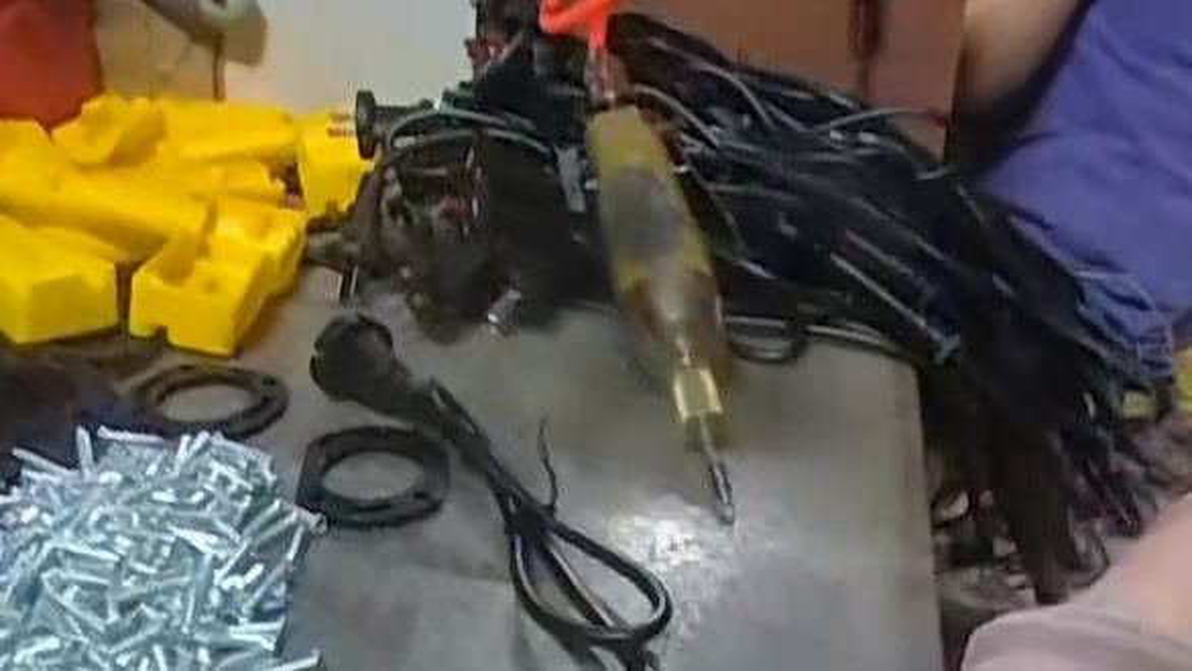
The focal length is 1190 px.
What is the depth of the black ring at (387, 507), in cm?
41.1
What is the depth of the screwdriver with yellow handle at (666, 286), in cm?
48.8
